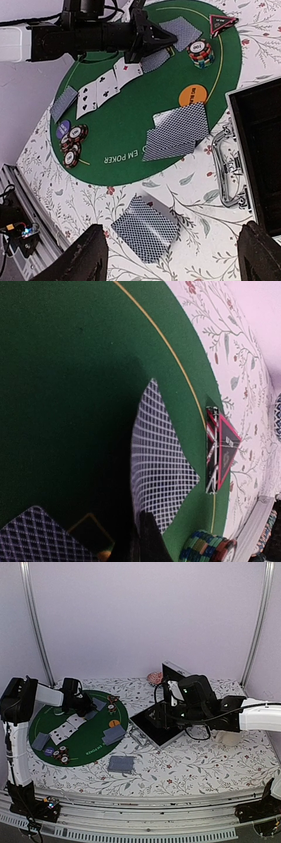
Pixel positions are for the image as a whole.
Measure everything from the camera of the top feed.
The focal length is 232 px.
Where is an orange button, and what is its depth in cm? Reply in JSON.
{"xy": [192, 95], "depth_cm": 37.9}
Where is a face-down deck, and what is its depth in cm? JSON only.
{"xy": [147, 226], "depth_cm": 29.8}
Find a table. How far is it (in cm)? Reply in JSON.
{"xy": [189, 189], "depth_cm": 31.3}
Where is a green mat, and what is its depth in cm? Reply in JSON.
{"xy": [121, 128], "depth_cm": 41.9}
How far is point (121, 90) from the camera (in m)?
0.468
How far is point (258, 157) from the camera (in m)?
0.277
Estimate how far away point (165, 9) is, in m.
0.545
